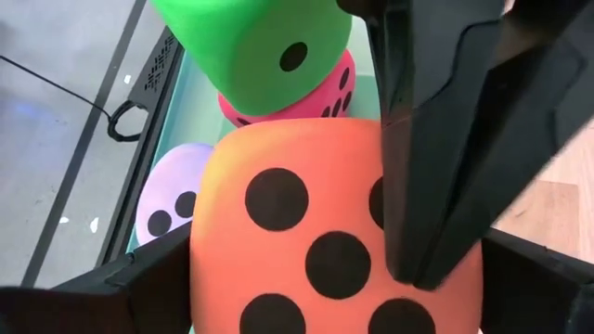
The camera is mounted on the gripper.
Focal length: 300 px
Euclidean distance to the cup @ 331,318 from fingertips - Not visible.
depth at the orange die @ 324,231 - 0.076 meters.
